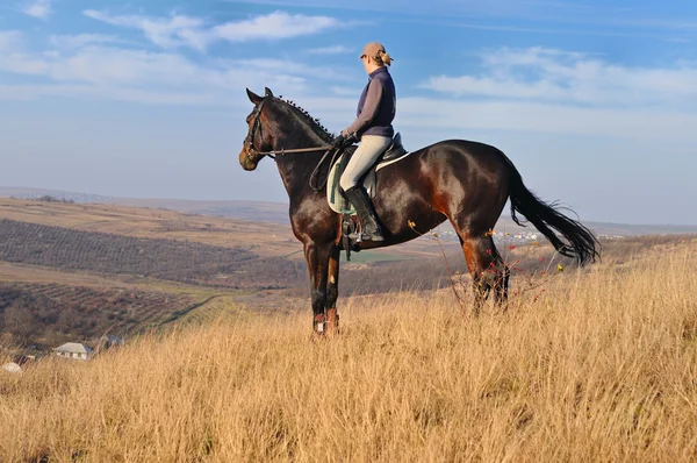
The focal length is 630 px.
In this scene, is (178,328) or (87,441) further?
(178,328)

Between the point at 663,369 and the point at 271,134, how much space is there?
5657 mm

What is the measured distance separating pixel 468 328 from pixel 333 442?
7.93 feet

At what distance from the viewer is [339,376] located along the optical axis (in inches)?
198

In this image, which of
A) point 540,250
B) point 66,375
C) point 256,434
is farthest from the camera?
point 540,250

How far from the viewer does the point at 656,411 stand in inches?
154

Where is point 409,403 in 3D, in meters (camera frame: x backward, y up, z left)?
(-4.45, -1.22, -0.43)

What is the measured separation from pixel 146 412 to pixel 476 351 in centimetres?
279

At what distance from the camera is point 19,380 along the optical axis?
8.85 m

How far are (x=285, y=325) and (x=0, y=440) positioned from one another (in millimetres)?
4778

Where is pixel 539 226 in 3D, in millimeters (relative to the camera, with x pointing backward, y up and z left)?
(-7641, 64, -2330)

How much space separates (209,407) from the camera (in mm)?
5352

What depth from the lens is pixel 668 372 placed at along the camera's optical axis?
451 centimetres

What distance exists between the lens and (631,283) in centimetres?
798

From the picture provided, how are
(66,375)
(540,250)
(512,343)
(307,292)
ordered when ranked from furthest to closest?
(307,292) → (540,250) → (66,375) → (512,343)

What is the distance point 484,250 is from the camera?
276 inches

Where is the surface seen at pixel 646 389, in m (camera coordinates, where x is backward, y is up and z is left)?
(-4.45, -1.12, -2.11)

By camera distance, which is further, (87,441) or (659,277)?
(659,277)

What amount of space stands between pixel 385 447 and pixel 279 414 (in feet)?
4.17

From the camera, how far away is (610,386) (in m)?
4.22

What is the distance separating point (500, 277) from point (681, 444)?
11.5 feet

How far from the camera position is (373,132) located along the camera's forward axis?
24.2 ft
